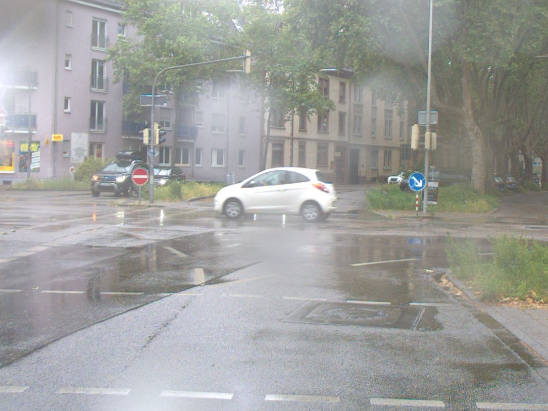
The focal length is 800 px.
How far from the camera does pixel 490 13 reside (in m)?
36.1

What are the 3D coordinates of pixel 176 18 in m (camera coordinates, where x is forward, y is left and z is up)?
(52.28, 6.36, 11.69)

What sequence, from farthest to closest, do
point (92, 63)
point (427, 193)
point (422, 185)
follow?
point (92, 63) → point (427, 193) → point (422, 185)

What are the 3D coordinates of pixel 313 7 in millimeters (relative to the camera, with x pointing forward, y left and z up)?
(34942, -1723, 8335)

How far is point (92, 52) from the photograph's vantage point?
56011 mm

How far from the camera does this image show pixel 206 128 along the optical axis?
66493 millimetres

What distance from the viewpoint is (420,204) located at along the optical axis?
31969 millimetres

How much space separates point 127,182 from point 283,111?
34617 millimetres

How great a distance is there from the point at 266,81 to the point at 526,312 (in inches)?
2262

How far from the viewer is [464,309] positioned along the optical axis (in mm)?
8660

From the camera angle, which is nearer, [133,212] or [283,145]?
[133,212]

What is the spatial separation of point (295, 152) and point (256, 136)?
6.73 m

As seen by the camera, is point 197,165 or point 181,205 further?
point 197,165

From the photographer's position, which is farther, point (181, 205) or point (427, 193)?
point (181, 205)

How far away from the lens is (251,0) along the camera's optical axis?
2567 inches

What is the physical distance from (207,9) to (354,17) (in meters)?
23.9

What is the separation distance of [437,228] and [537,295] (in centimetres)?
1828

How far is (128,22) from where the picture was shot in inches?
2311

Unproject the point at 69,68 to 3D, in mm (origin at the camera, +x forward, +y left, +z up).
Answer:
(54612, 13783, 8870)

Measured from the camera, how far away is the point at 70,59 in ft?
179

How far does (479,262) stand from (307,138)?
68292 mm

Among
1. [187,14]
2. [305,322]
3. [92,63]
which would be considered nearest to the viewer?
[305,322]

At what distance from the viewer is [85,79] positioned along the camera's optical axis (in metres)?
55.6
